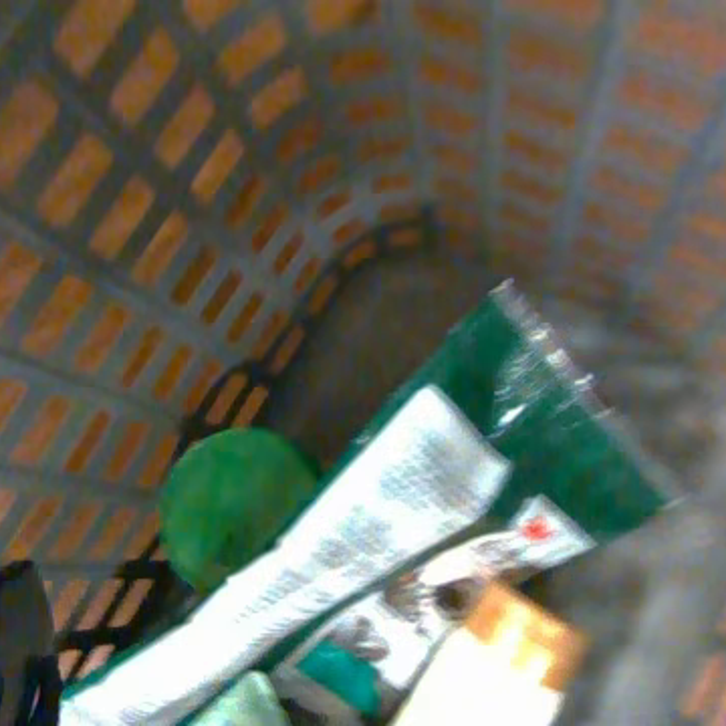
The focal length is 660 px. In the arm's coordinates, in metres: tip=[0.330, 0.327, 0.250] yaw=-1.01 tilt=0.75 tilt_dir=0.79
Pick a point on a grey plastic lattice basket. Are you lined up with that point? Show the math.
Grey plastic lattice basket: pixel (73, 192)
Where the gripper would land if lowered vertically: (473, 565)
Offset right in the picture ≈ -0.098 m
Offset up in the picture ≈ 0.102 m
Picture right, in the arm's axes = (cos(yaw), sin(yaw)) = (cos(-1.01), sin(-1.01)) = (0.532, -0.847)
Picture up, in the arm's axes = (-sin(yaw), cos(yaw)) = (0.847, 0.532)
Move = offset right × picture right + offset up × picture up = -0.098 × (0.532, -0.847) + 0.102 × (0.847, 0.532) = (0.034, 0.137) m
Goal = tip + move = (0.330, 0.327) + (0.034, 0.137) = (0.364, 0.464) m
Distance to move = √(0.034² + 0.137²) = 0.141 m
Lined up (within 0.02 m)? 0.141 ≥ 0.02, so no
